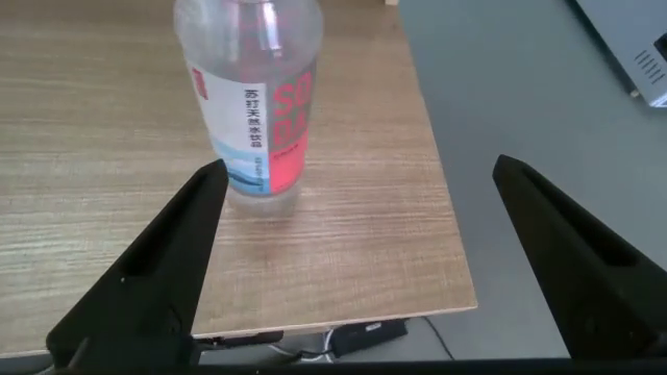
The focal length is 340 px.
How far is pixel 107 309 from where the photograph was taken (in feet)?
0.213

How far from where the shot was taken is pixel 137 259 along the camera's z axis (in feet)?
0.250

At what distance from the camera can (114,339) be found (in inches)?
2.37

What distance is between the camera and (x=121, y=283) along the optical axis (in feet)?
0.231

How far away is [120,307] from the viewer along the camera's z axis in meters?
0.065
